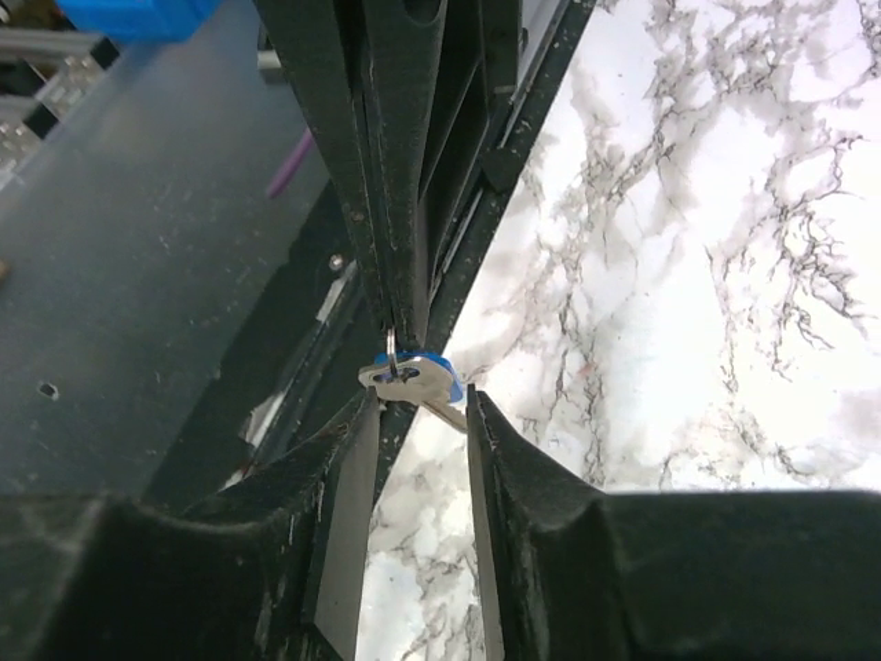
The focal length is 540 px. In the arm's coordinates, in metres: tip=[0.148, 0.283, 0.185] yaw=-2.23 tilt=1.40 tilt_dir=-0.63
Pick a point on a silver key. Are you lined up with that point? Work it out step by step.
Silver key: at (423, 384)
Spot straight below the gripper: (422, 405)
Error right in the image ≈ 0.002 m
Error up in the image ≈ 0.004 m
Image right, in the arm's axes = (cos(yaw), sin(yaw)) = (cos(-2.23), sin(-2.23)) = (-0.612, -0.790)
Image up, in the arm's axes = (-sin(yaw), cos(yaw)) = (0.790, -0.612)
Move = error right × image right + error up × image up = 0.002 × (-0.612, -0.790) + 0.004 × (0.790, -0.612) = (0.002, -0.004) m
Target = tip + move = (0.148, 0.283) + (0.002, -0.004) = (0.150, 0.279) m
Length of the move = √(0.002² + (-0.004)²) = 0.004 m
Lined up (within 0.02 m)? 0.004 < 0.02, so yes
